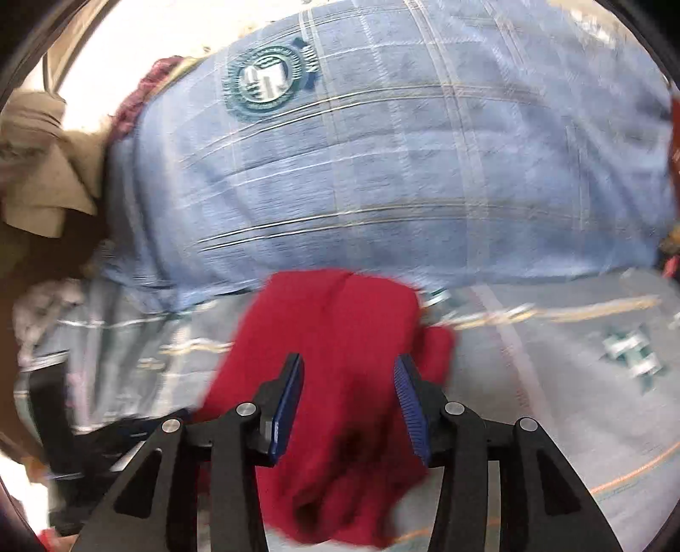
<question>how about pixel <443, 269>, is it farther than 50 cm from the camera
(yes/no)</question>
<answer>No.</answer>
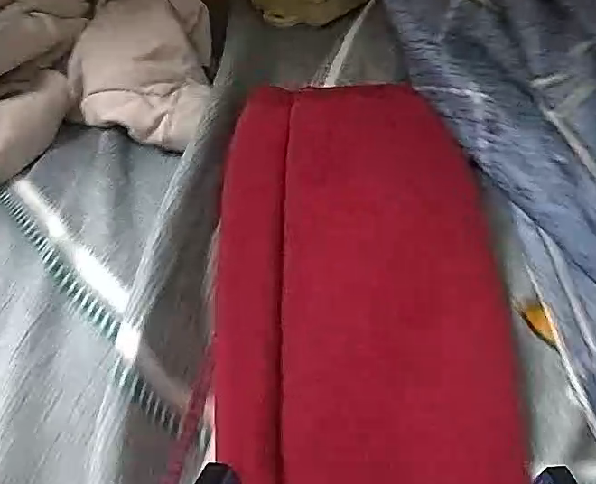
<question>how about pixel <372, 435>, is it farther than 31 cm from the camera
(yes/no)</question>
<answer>No.</answer>
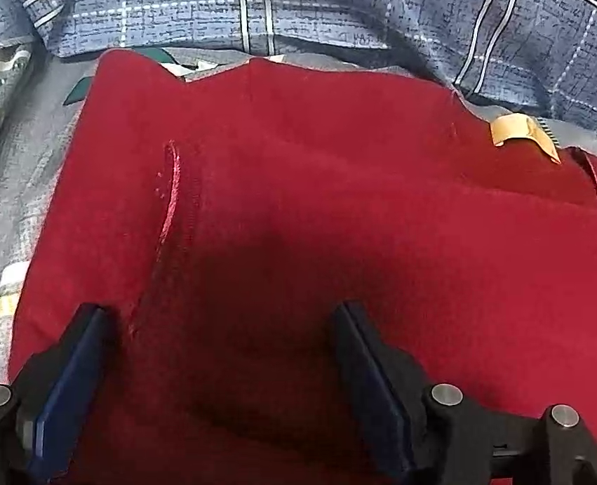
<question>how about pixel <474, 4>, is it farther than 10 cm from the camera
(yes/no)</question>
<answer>Yes.</answer>
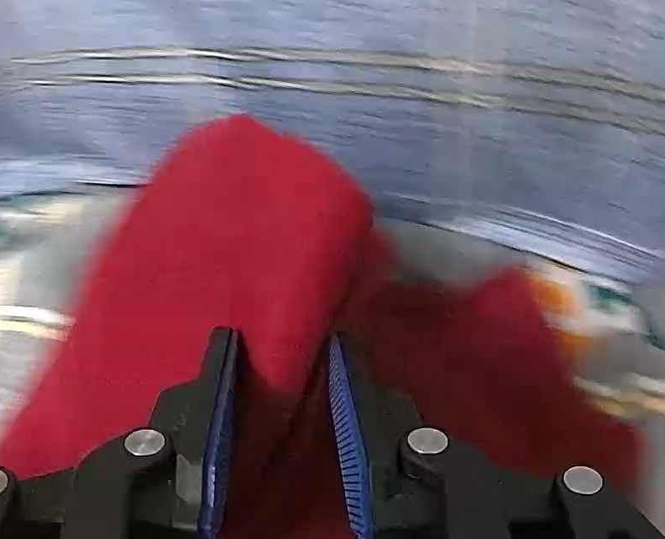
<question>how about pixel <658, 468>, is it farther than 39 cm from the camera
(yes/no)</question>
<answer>No.</answer>
